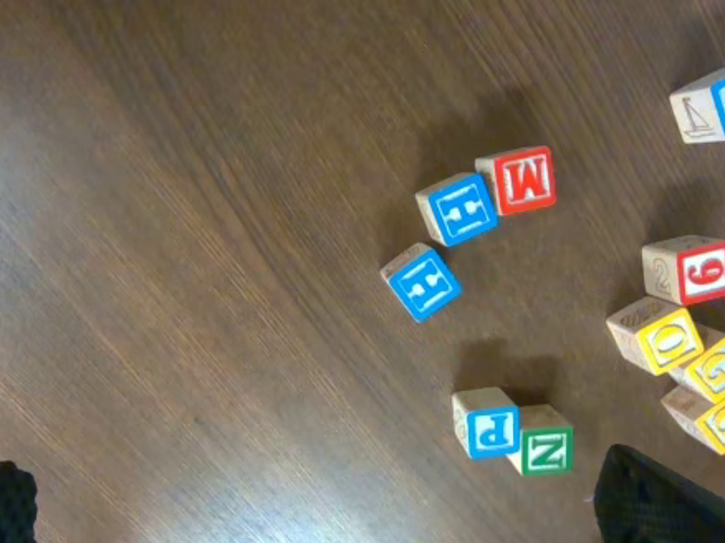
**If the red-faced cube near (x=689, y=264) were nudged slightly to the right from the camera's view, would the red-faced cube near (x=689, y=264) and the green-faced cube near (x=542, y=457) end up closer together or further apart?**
further apart

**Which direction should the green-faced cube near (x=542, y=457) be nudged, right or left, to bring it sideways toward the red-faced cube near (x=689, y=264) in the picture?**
right

